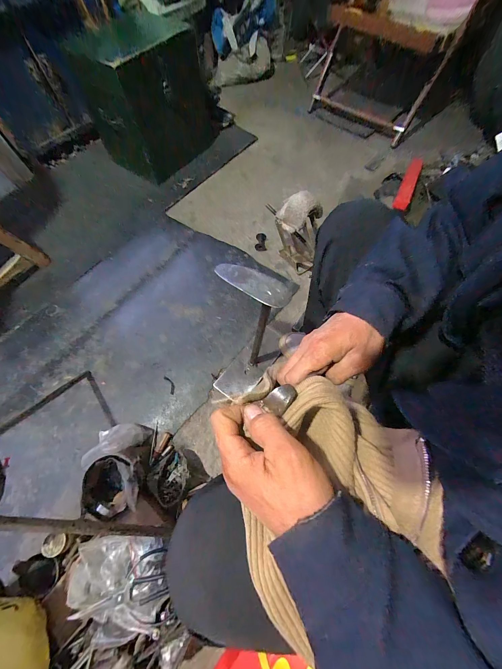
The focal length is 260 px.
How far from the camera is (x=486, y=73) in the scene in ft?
2.85

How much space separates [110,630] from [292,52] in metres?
1.78

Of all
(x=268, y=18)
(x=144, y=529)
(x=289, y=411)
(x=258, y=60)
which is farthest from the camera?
(x=258, y=60)

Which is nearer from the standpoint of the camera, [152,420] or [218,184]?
[152,420]

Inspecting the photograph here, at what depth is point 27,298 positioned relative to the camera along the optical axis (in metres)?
0.84

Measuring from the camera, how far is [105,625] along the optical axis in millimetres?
436

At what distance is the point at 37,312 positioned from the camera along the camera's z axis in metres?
0.83

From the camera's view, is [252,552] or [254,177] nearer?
[252,552]

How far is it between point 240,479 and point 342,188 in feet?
3.52

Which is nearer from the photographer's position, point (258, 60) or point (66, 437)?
point (66, 437)

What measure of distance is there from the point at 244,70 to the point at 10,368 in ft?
4.42

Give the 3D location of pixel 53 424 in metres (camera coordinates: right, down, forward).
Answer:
(-0.527, 0.240, 0.685)

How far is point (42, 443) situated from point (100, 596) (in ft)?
1.28

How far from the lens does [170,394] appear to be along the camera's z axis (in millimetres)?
725

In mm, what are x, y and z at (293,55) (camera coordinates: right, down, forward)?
(176, -1144, 1051)

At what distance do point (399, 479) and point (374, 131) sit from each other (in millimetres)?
1365

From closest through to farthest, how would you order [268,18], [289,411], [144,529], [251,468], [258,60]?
1. [251,468]
2. [289,411]
3. [144,529]
4. [268,18]
5. [258,60]

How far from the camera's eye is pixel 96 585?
1.488ft

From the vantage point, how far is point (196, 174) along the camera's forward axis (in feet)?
3.70

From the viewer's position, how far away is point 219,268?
19.63 inches

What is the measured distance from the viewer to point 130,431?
626 millimetres

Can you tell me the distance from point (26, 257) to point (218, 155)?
2.734 ft

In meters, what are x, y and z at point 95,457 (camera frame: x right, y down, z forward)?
(-0.355, 0.283, 0.588)
